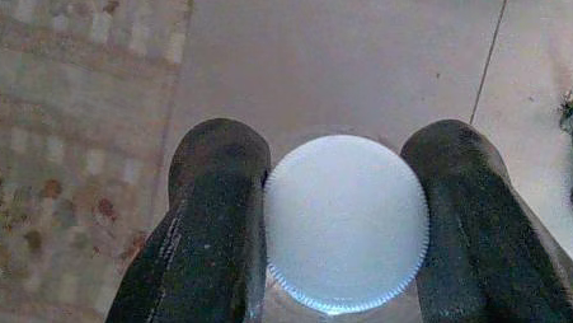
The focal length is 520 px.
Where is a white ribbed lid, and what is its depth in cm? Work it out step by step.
Pixel: (344, 201)
Edges: (339, 135), (354, 311)
Size in pixels = √((354 - 339)² + (311 - 135)²) = 177 px
Physical size ≈ 2.9 cm
Distance = focal length · physical size / size in pixels = 520 · 2.9 / 177 = 8.5 cm
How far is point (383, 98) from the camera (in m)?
0.640
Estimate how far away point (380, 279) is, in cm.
8.1
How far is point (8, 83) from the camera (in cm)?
66.7
